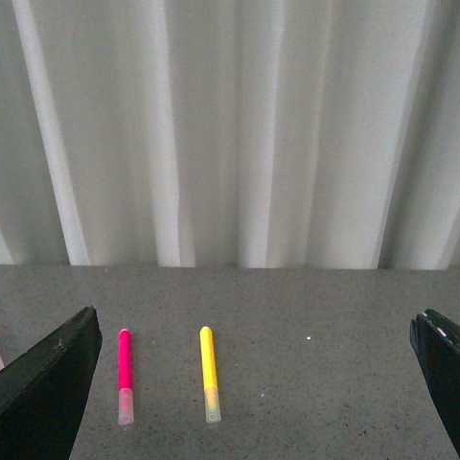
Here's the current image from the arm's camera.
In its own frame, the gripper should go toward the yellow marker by 2.0 centimeters left and 29.0 centimeters down.
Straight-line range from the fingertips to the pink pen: 39.4 centimeters.
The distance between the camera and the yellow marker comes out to 44.9 centimeters.
